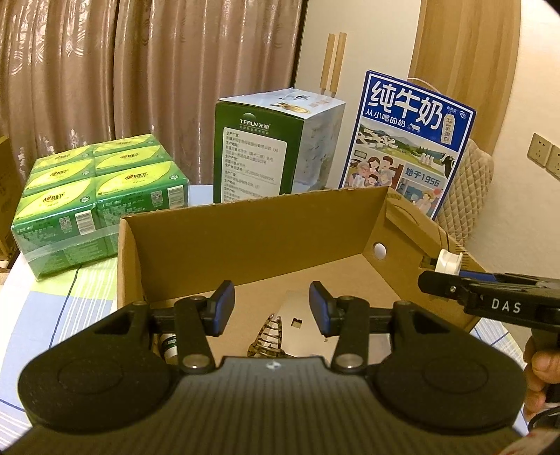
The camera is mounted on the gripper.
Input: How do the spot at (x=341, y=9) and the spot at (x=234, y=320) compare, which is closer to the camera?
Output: The spot at (x=234, y=320)
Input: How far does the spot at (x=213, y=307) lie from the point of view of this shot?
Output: Around 100 millimeters
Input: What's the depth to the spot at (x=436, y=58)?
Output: Around 436 millimeters
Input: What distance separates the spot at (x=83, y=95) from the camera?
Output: Around 936 millimeters
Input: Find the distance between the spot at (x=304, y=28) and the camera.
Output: Around 972 millimeters
